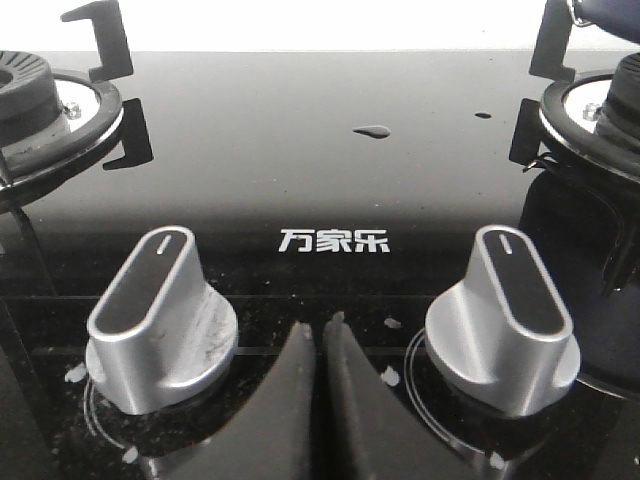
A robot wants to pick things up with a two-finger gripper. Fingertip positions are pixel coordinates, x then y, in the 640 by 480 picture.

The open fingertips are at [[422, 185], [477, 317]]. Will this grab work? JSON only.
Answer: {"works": false, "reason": "finger_hits_object"}

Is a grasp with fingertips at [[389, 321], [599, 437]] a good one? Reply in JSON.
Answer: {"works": true}

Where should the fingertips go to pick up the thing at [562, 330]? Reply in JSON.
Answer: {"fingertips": [[388, 319], [617, 402]]}

